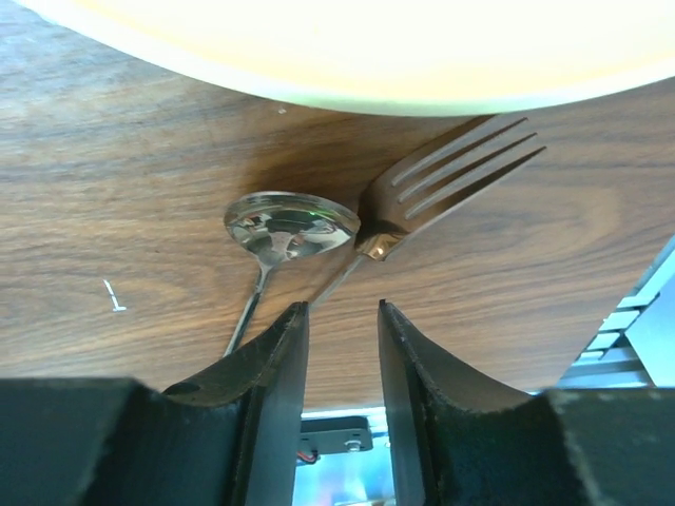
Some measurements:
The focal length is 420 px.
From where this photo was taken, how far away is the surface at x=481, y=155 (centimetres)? about 12.0 centimetres
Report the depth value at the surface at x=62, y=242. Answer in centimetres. about 14.4 centimetres
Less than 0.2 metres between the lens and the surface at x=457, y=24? yes
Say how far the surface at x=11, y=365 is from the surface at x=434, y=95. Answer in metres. about 0.261 metres
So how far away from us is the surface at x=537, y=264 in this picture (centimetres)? about 17.0 centimetres
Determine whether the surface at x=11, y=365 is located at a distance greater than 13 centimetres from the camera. yes
